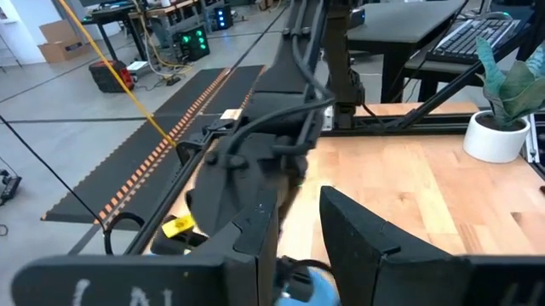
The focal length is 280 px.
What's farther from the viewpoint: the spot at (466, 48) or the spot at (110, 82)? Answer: The spot at (110, 82)
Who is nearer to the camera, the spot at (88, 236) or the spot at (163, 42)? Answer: The spot at (88, 236)
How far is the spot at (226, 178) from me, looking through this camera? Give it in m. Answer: Approx. 0.21 metres
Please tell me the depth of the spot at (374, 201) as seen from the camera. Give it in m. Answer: Approx. 0.53 metres
